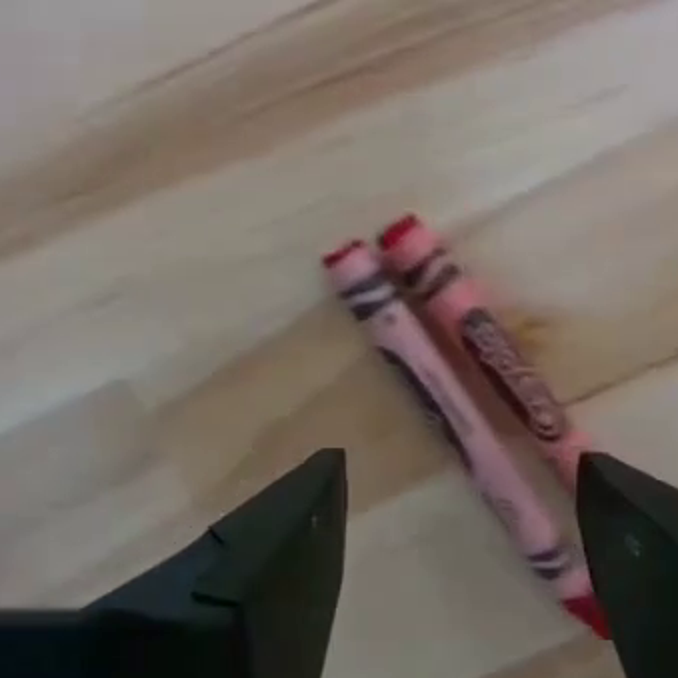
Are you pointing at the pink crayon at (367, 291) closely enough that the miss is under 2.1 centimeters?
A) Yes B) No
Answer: B)
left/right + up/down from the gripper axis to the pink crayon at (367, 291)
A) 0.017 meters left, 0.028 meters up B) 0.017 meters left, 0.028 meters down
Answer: A)
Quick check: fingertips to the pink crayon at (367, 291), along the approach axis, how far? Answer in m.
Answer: 0.016 meters
